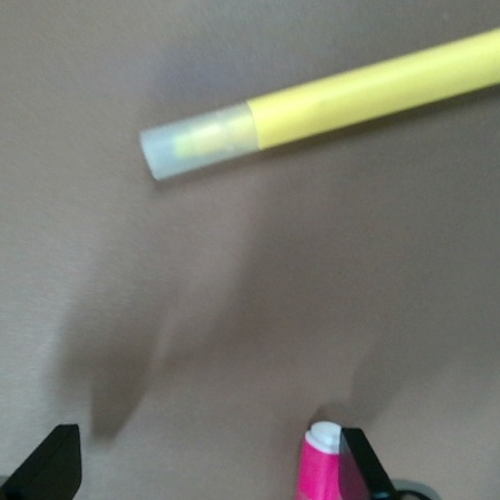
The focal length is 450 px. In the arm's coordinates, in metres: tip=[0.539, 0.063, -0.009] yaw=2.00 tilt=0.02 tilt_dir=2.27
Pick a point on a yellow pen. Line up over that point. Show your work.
Yellow pen: at (491, 57)
Spot straight below the gripper: (214, 438)
Gap right in the image ≈ 0.092 m
Gap up in the image ≈ 0.131 m
Image right, in the arm's axes = (cos(yaw), sin(yaw)) = (cos(2.00), sin(2.00)) = (-0.416, 0.909)
Image up, in the arm's axes = (-sin(yaw), cos(yaw)) = (-0.909, -0.416)
Move = gap right × image right + gap up × image up = 0.092 × (-0.416, 0.909) + 0.131 × (-0.909, -0.416) = (-0.157, 0.029) m
Target = tip + move = (0.539, 0.063) + (-0.157, 0.029) = (0.382, 0.092) m
Length of the move = √((-0.157)² + 0.029²) = 0.160 m
Lined up before the move (within 0.02 m)? 0.160 ≥ 0.02, so no
